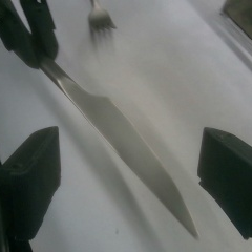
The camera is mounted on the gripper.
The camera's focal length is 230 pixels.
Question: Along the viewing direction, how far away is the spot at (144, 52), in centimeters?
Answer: 22.9cm

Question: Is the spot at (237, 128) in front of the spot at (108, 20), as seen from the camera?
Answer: Yes

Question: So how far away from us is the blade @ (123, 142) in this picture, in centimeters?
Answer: 19.4cm

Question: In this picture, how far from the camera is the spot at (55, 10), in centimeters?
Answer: 24.6cm

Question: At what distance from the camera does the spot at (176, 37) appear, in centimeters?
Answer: 23.8cm

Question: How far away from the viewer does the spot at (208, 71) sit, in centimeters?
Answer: 22.4cm

